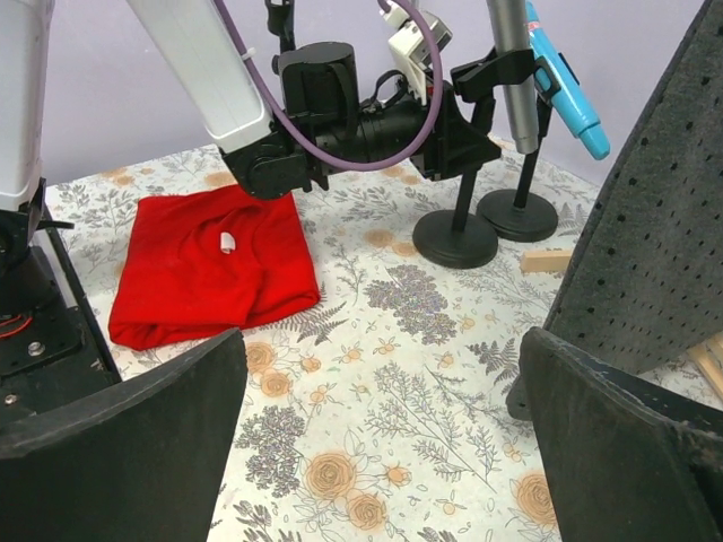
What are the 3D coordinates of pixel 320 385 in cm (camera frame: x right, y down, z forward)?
(-3.8, 10.8, 46.3)

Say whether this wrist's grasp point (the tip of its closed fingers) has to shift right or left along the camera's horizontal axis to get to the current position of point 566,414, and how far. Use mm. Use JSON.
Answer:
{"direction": "right", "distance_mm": 40}

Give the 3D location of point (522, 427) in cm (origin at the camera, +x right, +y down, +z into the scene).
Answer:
(14.4, 14.0, 42.8)

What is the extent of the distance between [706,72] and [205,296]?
0.45 metres

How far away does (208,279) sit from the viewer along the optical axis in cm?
53.5

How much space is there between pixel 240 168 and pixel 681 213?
357 millimetres

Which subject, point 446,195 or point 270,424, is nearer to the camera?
point 270,424

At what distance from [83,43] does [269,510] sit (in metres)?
0.68

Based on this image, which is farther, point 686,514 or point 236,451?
point 236,451

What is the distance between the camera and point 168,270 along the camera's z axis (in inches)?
21.54

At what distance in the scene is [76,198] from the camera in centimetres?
70.9

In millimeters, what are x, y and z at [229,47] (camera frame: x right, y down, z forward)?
(-106, -180, 401)

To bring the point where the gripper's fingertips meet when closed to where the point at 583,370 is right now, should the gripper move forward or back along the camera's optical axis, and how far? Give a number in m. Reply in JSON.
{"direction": "back", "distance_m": 0.049}

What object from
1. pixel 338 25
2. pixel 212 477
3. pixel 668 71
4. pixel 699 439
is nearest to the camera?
pixel 699 439

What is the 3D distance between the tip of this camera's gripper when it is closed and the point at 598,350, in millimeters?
242

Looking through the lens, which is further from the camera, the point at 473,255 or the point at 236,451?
the point at 473,255

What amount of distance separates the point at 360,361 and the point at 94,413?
409 millimetres

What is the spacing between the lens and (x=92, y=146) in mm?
784

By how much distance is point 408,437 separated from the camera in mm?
421

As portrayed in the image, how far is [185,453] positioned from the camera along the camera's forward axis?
0.10m

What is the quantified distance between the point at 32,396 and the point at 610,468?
50.5cm

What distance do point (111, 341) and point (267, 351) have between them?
6.29 inches

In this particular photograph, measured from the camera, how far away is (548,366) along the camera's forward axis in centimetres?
12.0

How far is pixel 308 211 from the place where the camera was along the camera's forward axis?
68.8cm

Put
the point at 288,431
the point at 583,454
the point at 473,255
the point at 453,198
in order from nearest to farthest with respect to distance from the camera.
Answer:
the point at 583,454, the point at 288,431, the point at 473,255, the point at 453,198

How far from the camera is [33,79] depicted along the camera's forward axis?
15.21 inches

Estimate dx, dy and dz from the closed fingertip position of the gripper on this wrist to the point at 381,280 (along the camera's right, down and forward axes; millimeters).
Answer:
(17, -9, 428)
